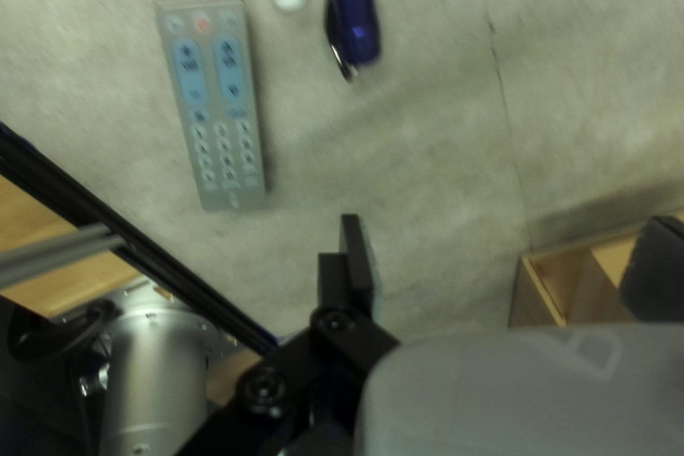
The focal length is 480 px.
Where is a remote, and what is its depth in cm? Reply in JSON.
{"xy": [212, 109], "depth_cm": 30.0}
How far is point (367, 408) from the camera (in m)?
0.076
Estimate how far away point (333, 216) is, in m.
0.428
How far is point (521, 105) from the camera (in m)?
0.366
